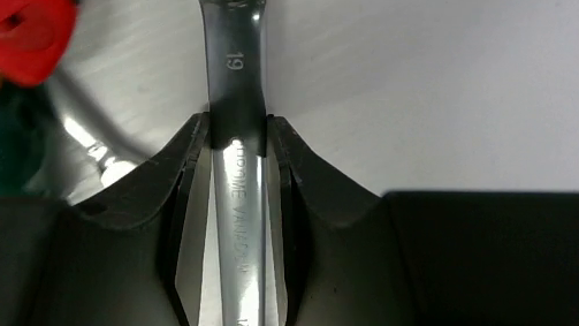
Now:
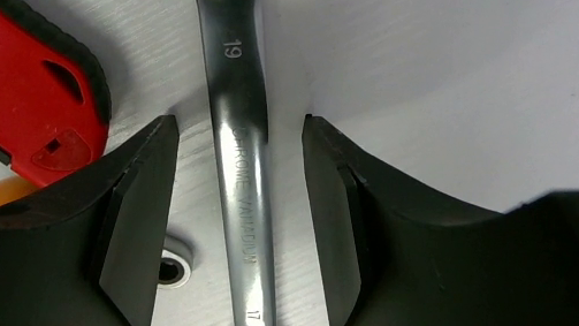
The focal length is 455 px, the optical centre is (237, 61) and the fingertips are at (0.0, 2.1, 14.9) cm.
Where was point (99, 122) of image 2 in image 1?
[66, 0]
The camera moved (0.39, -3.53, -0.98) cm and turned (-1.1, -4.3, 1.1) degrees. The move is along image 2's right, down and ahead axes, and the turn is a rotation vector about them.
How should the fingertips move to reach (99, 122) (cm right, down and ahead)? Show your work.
Match in image 1: (66, 0)
Lens distortion: small
With the camera's turn undone = (66, 0) rotated by (1.1, 4.3, -1.1) degrees = (102, -4)
Parallax in y = -4 - 122 = -126 px
Pixels from centre = -4 - 61 = -65 px
Depth = (focal length · move down - pixels from centre · move ahead) / parallax = (455 · (-3.53) - (-65) · (-0.98)) / (-126) = (-1606.15 - 63.7) / (-126) = -1669.85 / (-126) = 13.3 cm
Right of the camera = (x - centre x) · depth / focal length = (99 - 237) · 13.3 / 455 = -4.0 cm
Down from the camera = (y - centre y) · depth / focal length = (122 - 61) · 13.3 / 455 = 1.8 cm
Offset = (right, down, depth) - fingertips = (-4.0, 1.8, 13.3) - (0.0, 2.1, 14.9) = (-4.0, -0.3, -1.6) cm
Between the fingers? maybe
